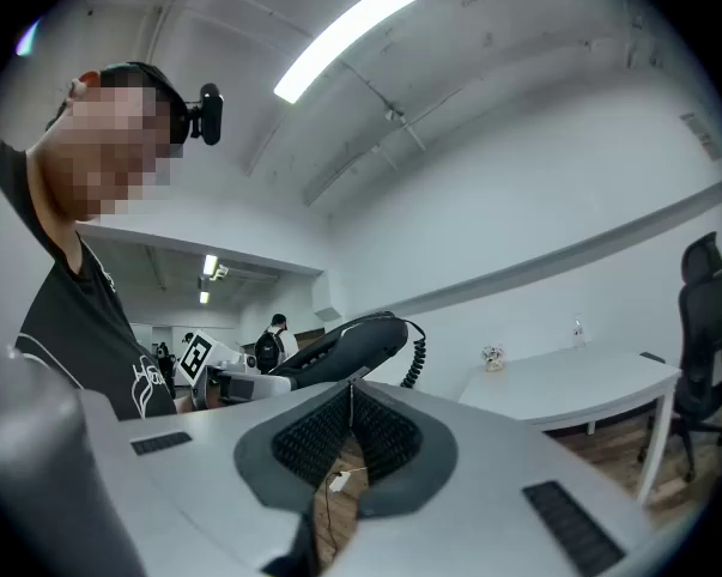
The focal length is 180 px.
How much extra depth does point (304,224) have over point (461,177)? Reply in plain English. Point (304,224) is farther by 2.6ft.
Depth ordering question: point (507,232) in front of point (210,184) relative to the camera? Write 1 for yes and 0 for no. 1
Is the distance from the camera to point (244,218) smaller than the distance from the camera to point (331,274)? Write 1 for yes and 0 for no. 1
